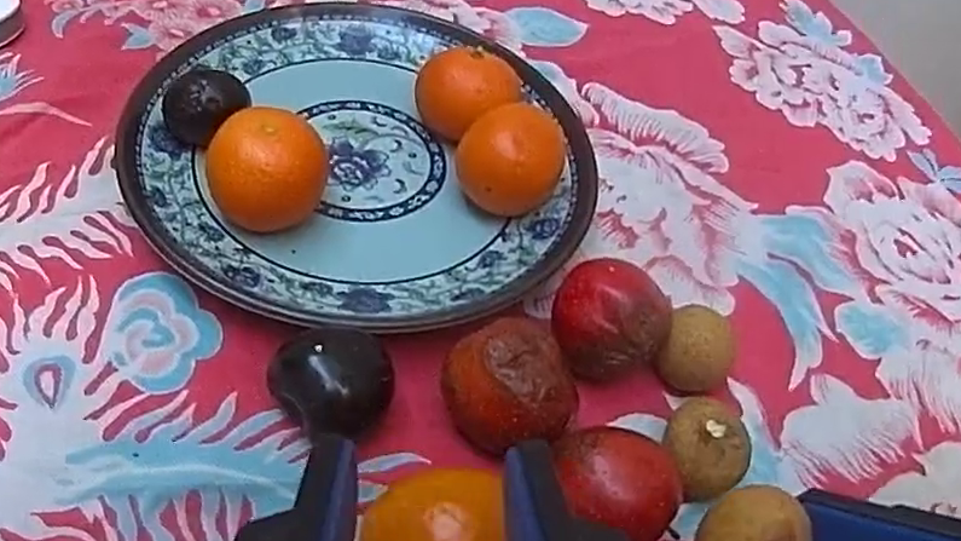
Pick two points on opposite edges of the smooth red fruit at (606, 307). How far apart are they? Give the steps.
Physical span ≈ 3.0 cm
Edge pixels: (585, 261), (635, 367)
Span in the image = √((635 - 585)² + (367 - 261)²) = 117 px
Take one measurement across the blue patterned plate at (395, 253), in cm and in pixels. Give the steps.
Physical span ≈ 14.7 cm
Edge pixels: (117, 143), (596, 188)
Span in the image = √((596 - 117)² + (188 - 143)²) = 481 px
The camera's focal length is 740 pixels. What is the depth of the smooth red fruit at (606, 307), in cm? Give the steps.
Depth = focal length · physical span / span in the image = 740 · 3.0 / 117 = 19.0 cm
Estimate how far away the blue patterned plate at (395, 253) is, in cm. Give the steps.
Depth = focal length · physical span / span in the image = 740 · 14.7 / 481 = 22.6 cm
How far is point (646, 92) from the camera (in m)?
0.29
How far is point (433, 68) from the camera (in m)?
0.23
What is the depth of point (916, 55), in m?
0.56
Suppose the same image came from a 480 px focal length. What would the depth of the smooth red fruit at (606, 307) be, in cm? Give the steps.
Depth = focal length · physical span / span in the image = 480 · 3.0 / 117 = 12.3 cm
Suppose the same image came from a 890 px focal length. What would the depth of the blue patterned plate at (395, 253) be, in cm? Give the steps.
Depth = focal length · physical span / span in the image = 890 · 14.7 / 481 = 27.2 cm
